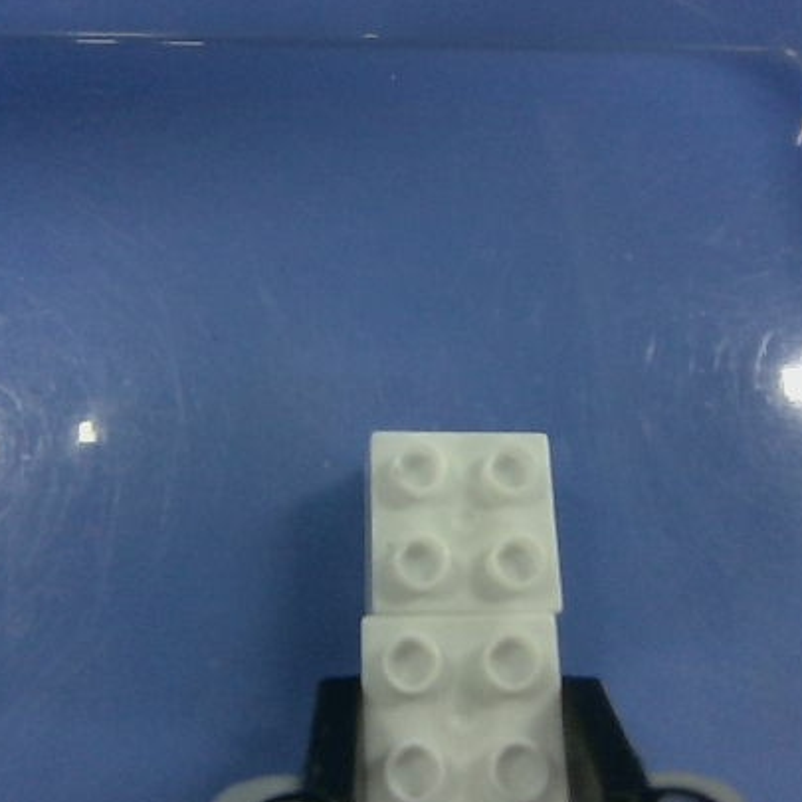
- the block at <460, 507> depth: 15.6 centimetres
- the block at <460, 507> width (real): 3.1 centimetres
